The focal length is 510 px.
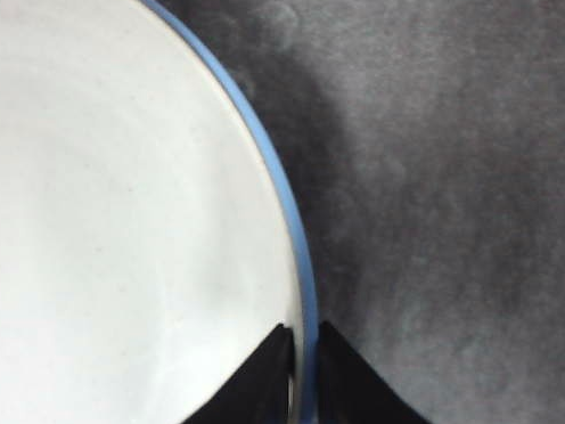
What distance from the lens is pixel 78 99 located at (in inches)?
6.17

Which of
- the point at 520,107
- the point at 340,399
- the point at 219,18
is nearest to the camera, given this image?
the point at 340,399

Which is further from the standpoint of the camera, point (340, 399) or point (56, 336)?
point (56, 336)

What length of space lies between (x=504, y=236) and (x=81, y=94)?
0.126 metres

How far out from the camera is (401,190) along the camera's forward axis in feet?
0.446

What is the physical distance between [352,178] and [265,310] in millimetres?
43

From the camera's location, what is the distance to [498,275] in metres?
0.129

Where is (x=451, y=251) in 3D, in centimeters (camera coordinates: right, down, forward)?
(4.4, 1.0, 13.2)

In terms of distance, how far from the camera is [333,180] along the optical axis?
0.462 ft

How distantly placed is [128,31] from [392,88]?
72mm

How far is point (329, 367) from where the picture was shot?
9.9 centimetres

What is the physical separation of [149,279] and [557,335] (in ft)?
0.366

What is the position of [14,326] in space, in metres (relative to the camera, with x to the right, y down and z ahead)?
(-0.084, 0.036, 0.164)

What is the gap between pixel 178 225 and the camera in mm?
149

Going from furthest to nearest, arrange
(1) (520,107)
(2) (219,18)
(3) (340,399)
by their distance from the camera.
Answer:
(2) (219,18) → (1) (520,107) → (3) (340,399)

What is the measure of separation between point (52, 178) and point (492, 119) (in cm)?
12.8

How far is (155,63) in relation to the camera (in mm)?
140

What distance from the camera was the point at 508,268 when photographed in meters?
0.129

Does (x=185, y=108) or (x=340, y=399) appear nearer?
(x=340, y=399)

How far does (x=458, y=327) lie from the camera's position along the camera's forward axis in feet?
0.433

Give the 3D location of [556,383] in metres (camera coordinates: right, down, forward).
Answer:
(0.068, 0.043, 0.126)

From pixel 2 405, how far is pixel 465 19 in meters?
0.177

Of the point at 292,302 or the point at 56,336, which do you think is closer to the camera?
the point at 292,302
